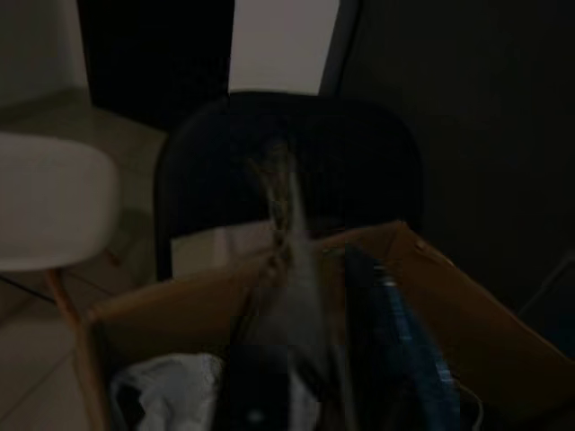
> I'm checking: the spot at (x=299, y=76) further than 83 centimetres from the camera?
no
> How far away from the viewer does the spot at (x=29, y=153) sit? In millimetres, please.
The spot at (x=29, y=153) sits about 877 millimetres away.
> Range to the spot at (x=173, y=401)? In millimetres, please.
Maybe 350 millimetres.
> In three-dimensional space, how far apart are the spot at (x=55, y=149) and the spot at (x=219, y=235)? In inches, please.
My estimate is 25.8 inches.
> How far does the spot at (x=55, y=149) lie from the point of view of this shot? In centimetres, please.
Approximately 89.6 centimetres.
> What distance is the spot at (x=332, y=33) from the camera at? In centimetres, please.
It's about 51.9 centimetres away.
